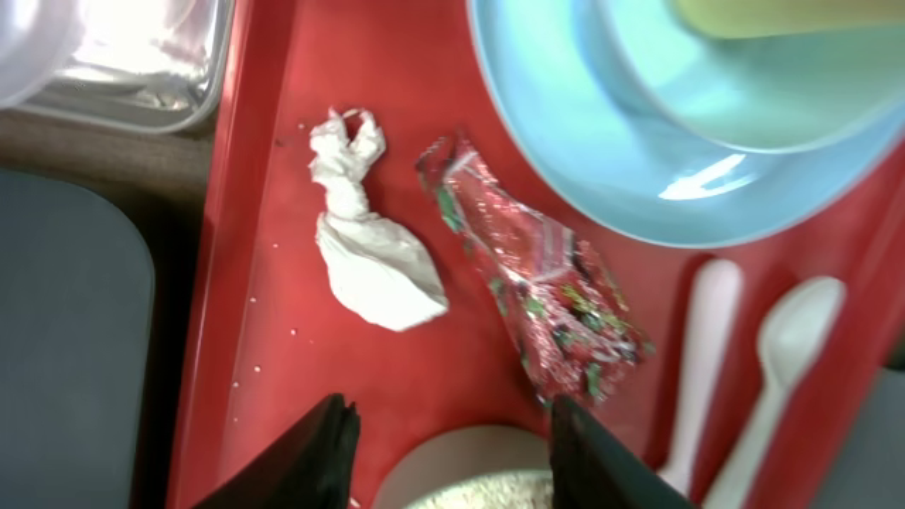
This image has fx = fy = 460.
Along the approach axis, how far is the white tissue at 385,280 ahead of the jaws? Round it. About 6 cm.
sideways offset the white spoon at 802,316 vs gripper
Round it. Right by 16 cm.
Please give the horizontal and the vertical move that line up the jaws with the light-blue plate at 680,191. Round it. Right by 9 cm; up by 1 cm.
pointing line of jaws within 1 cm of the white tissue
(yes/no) No.
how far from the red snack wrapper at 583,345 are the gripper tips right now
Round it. About 12 cm.
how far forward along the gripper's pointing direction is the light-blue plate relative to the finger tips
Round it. About 11 cm.
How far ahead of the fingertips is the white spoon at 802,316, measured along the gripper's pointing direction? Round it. About 11 cm.
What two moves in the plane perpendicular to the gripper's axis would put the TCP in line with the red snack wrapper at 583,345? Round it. Right by 6 cm; down by 5 cm.
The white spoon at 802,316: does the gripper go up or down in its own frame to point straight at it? Down.
